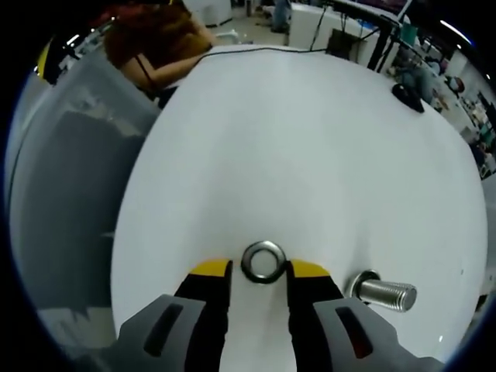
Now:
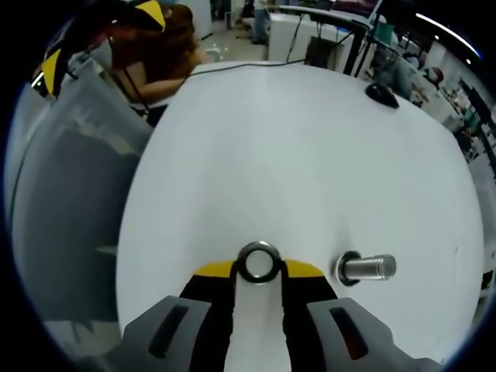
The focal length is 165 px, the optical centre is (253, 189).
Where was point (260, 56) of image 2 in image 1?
[281, 43]
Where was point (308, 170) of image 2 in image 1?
[328, 169]
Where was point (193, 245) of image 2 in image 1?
[193, 243]
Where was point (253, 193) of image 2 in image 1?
[265, 191]
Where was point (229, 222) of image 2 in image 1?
[235, 222]
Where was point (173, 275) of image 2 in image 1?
[170, 273]
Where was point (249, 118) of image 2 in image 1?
[266, 105]
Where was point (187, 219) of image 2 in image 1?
[188, 214]
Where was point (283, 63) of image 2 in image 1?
[305, 51]
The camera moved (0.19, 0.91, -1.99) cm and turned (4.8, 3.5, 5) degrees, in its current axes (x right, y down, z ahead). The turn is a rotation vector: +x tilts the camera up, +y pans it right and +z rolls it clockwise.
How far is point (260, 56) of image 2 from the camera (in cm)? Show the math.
In image 1: (281, 43)
Lens distortion: too large to triangulate
Depth ≈ 193.2 cm
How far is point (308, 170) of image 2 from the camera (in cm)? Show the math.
In image 1: (328, 169)
Lens distortion: too large to triangulate
Depth ≈ 17.6 cm
